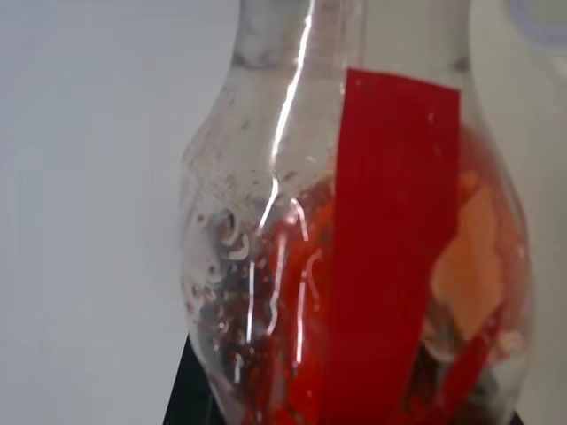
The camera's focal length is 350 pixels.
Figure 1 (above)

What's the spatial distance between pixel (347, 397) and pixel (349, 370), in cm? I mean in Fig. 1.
0.7

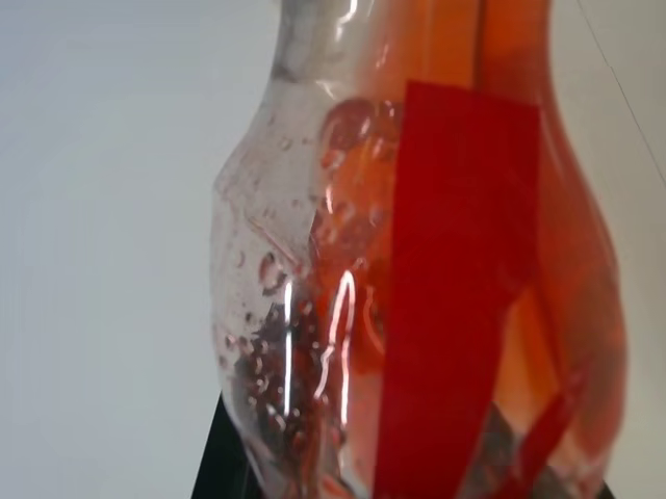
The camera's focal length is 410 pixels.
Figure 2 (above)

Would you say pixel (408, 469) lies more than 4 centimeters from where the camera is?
Yes.

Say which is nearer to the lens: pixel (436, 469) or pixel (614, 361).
pixel (436, 469)

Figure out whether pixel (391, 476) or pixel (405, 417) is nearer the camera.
pixel (391, 476)

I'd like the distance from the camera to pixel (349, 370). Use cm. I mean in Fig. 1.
6.4

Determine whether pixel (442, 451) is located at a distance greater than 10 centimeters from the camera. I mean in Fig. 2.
No.

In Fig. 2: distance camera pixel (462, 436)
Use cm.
7.1

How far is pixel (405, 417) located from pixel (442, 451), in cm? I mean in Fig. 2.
1.9

